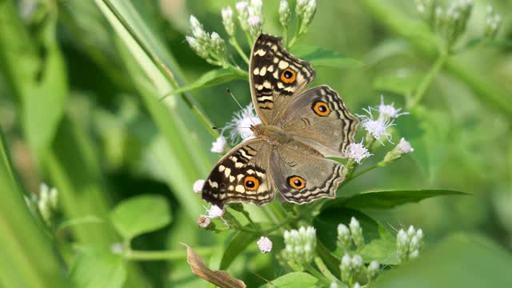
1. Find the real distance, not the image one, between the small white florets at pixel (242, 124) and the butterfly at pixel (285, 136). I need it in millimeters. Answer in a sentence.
The direct distance between the small white florets at pixel (242, 124) and the butterfly at pixel (285, 136) works out to 14 mm.
